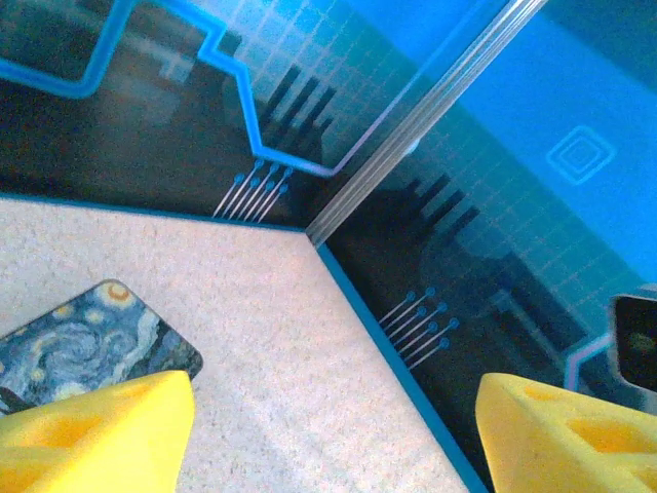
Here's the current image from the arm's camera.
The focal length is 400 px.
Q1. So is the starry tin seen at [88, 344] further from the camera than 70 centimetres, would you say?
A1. no

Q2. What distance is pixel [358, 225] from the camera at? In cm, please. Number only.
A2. 89

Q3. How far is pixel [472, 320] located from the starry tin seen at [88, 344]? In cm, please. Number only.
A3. 61

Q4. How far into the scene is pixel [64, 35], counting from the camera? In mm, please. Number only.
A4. 400

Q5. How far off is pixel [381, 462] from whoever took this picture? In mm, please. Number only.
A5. 570

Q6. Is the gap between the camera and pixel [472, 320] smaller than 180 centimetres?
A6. yes

